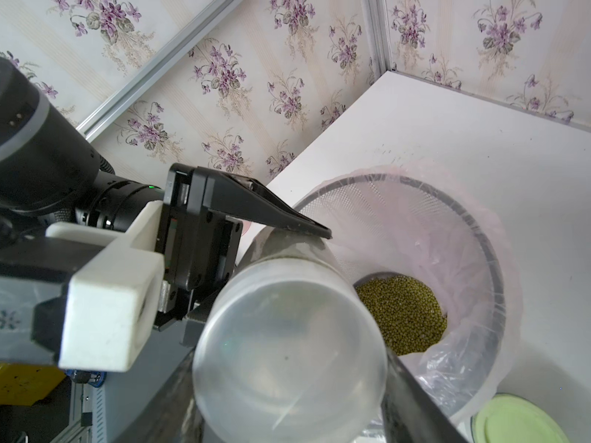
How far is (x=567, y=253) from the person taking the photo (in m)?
0.398

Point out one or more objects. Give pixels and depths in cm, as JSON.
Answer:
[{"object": "beans", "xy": [402, 314], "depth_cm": 43.2}]

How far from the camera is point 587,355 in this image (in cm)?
34.0

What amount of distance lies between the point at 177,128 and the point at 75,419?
76.1 centimetres

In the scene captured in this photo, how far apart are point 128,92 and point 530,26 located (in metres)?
0.789

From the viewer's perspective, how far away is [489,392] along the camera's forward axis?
17.6 centimetres

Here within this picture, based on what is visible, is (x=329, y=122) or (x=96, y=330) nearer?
(x=96, y=330)

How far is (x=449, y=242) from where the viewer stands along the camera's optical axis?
25.7 centimetres

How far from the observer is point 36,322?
7.5 centimetres

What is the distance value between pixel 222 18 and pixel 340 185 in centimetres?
44.8

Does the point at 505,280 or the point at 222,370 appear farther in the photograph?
the point at 505,280

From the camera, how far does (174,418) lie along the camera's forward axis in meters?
0.070

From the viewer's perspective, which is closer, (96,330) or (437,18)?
(96,330)

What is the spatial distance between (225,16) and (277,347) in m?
0.654

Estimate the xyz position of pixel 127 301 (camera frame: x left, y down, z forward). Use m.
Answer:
(0.053, 0.024, 0.078)

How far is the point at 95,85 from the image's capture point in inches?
18.74

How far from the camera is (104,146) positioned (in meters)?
0.542

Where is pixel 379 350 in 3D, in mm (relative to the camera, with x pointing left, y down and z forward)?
(-28, 40, 83)
